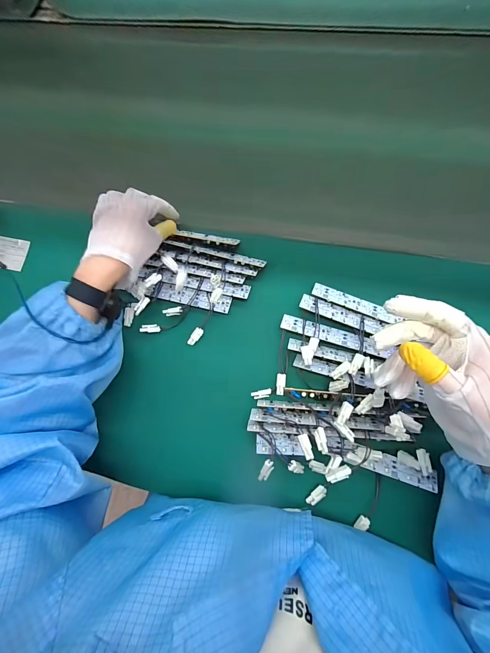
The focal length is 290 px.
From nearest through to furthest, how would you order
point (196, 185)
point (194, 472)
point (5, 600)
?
point (5, 600) → point (194, 472) → point (196, 185)

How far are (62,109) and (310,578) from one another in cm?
89.8

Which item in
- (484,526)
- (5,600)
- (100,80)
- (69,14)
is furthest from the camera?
(100,80)

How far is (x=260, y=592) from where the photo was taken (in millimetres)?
176

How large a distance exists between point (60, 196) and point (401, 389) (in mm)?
782

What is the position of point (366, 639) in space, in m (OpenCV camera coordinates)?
(0.074, 0.191, 0.178)

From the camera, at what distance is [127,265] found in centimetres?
32.2

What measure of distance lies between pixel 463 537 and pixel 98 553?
1.091ft

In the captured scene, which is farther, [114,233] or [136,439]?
[136,439]

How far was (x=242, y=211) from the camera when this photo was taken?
0.522 meters

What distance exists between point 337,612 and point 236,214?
516mm

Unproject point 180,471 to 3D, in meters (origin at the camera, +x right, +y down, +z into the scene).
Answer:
(-0.084, 0.188, 0.379)

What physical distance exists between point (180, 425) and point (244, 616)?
0.247 m

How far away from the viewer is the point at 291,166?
0.501 m

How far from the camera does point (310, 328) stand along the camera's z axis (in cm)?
37.7

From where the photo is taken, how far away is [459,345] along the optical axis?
233mm

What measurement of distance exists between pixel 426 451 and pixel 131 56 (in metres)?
0.985

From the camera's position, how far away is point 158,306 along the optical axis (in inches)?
15.62

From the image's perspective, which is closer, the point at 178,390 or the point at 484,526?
the point at 484,526

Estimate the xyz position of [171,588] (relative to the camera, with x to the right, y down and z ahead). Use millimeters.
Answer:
(-51, 182, 203)

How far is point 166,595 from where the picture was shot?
0.652ft

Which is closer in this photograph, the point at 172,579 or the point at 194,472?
the point at 172,579

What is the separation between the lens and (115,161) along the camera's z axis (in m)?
0.772
